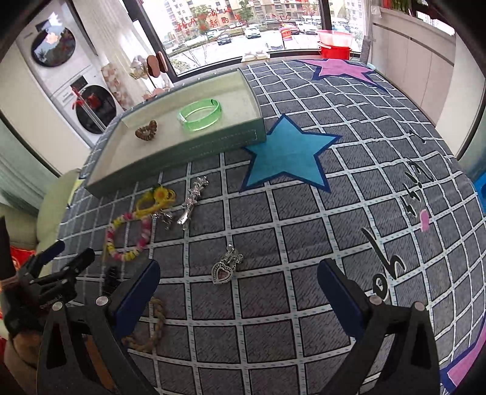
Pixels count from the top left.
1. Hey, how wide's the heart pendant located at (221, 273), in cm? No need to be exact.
2
